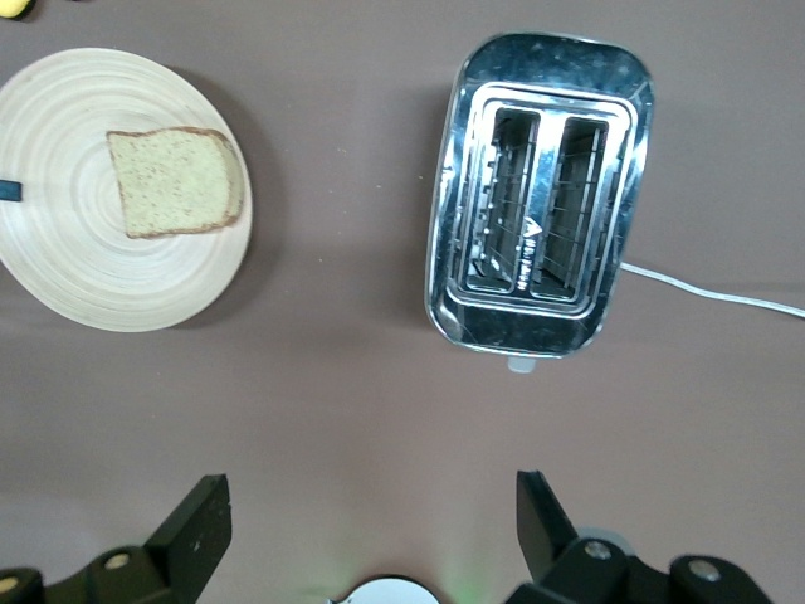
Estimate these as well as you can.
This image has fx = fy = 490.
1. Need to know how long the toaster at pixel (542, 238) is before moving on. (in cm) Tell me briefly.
Maybe 24.4 centimeters.
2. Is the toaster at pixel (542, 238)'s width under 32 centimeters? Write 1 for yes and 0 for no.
1
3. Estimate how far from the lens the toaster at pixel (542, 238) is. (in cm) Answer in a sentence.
It's roughly 38.5 centimeters from the lens.
